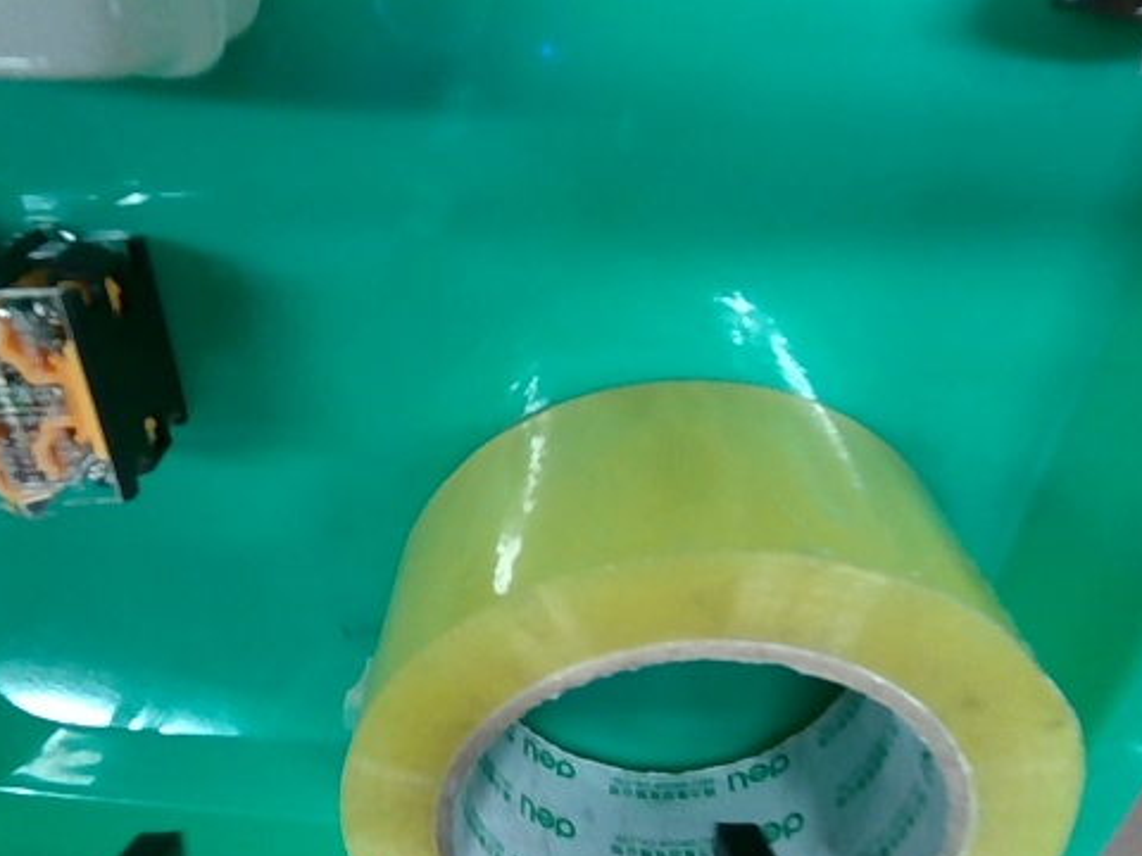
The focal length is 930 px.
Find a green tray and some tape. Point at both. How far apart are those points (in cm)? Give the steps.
Green tray: pixel (469, 191), depth ~ 13.5 cm
Tape: pixel (660, 524), depth ~ 12.1 cm
Difference in the image plane ~ 5.5 cm
Depth difference = 13.5 - 12.1 = 1.4 cm
Total distance = sqrt(difference in the image plane**2 + depth difference**2) = sqrt(5.5**2 + 1.4**2) = 5.7 cm
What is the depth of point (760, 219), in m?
0.136
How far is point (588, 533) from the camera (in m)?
0.123
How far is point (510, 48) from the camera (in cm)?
12.4
